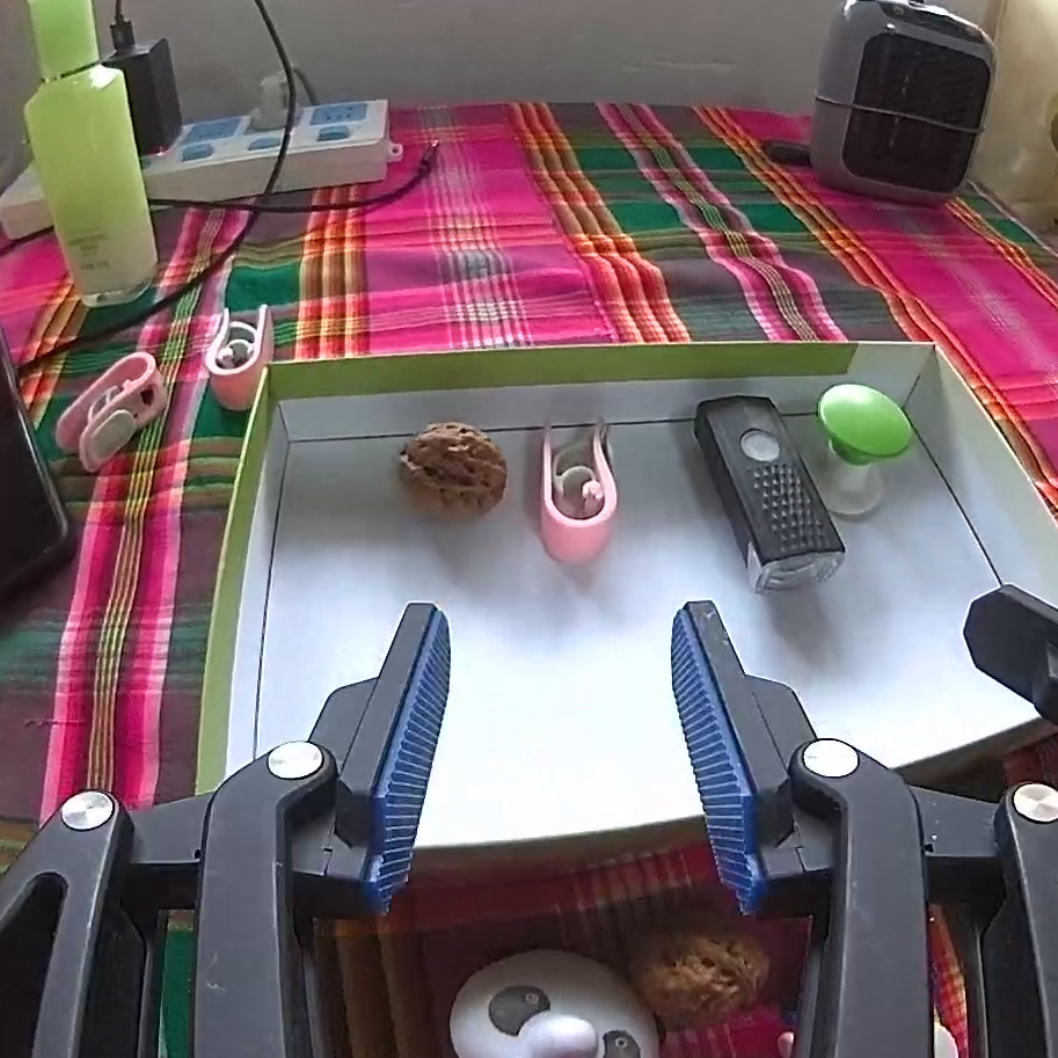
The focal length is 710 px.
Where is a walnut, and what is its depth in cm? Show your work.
Position in the image: (452, 466)
Edge pixels: (400, 471), (506, 471)
Size in pixels = 506 - 400 = 106 px
Actual size ≈ 3.1 cm
Depth = focal length · actual size / size in pixels = 710 · 3.1 / 106 = 20.8 cm
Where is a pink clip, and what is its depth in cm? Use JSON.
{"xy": [104, 420], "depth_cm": 21.3}
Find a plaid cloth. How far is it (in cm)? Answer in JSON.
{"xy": [59, 680], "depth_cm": 16.3}
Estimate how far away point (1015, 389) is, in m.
0.285
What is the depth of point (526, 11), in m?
0.494
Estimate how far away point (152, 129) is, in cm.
33.9
